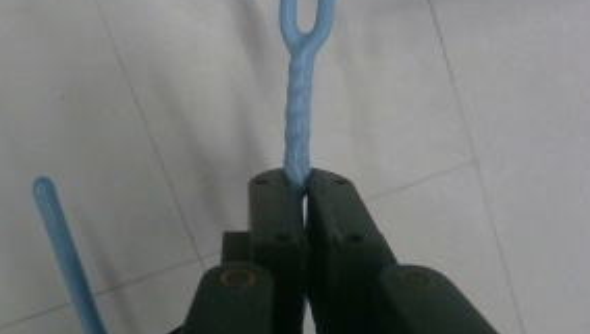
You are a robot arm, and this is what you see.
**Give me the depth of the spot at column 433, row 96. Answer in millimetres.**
142 mm, roughly.

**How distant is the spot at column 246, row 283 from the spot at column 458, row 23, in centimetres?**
It comes to 10.9 cm.

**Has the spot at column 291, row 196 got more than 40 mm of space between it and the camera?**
yes

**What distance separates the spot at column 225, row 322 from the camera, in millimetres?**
Roughly 59 mm.

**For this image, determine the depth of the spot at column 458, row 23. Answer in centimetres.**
It's roughly 14.0 cm from the lens.

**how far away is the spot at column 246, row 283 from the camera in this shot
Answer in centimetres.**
It's about 6.7 cm away.

